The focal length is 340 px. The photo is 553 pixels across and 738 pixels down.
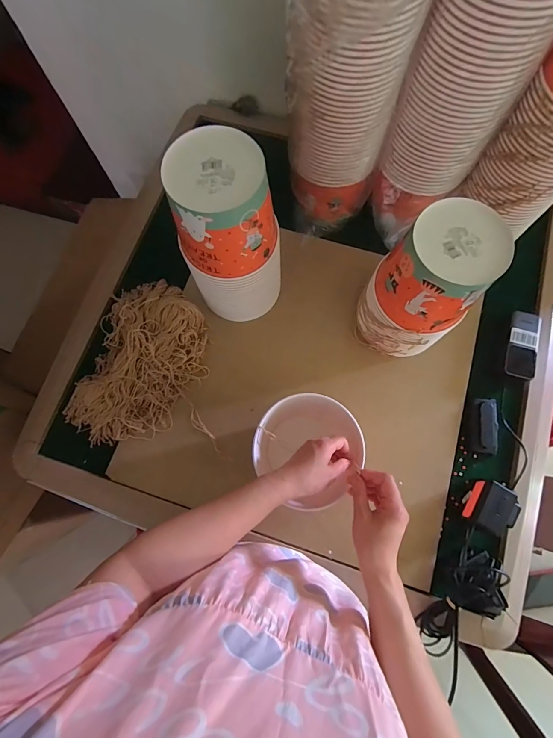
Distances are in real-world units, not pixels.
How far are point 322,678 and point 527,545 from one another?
48.8 centimetres

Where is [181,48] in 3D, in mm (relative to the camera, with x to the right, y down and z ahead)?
(-265, -896, 954)

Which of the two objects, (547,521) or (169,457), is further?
(547,521)

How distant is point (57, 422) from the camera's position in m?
0.654

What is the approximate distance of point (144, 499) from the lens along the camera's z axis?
0.787 metres

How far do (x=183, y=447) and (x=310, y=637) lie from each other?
37.7 cm

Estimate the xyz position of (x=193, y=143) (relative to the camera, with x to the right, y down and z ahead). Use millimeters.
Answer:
(-106, -287, 435)

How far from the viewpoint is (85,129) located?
1.072 meters

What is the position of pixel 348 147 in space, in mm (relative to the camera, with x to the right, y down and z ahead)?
(116, -354, 546)

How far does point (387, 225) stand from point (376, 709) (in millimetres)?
726

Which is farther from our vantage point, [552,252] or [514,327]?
[552,252]

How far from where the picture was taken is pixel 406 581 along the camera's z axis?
0.564 meters

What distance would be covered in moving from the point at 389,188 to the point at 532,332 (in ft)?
1.242

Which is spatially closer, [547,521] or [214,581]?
[214,581]

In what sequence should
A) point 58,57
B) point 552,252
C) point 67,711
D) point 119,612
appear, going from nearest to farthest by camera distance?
point 67,711 < point 119,612 < point 552,252 < point 58,57

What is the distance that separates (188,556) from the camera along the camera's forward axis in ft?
1.273

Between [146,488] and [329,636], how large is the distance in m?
0.395

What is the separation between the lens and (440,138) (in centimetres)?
52.7

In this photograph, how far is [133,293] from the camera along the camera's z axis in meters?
0.695

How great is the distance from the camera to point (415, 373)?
64.6cm

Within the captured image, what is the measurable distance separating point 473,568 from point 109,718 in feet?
1.776

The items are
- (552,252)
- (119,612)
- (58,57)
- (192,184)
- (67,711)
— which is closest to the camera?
(67,711)

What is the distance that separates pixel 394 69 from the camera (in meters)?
0.448
